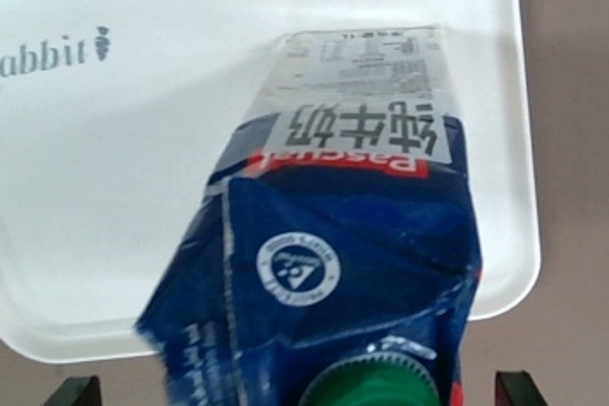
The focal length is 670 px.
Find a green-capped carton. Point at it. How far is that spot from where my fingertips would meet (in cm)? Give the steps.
Where the fingertips would meet: at (299, 384), depth ≈ 16.4 cm
Green-capped carton: at (341, 310), depth ≈ 13.3 cm
Ahead = object depth - fingertip depth = 13.3 - 16.4 = -3.1 cm
Right of the fingertips ≈ 1.0 cm
Down from the fingertips ≈ -2.6 cm
Straight-line distance = √(ahead² + right² + down²) = √((-3.1)² + 1.0² + (-2.6)²) = 4.2 cm
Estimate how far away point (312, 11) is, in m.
0.301
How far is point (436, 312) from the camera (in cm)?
13.4
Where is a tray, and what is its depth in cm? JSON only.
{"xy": [135, 174], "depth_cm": 33.8}
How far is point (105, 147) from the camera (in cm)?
33.4
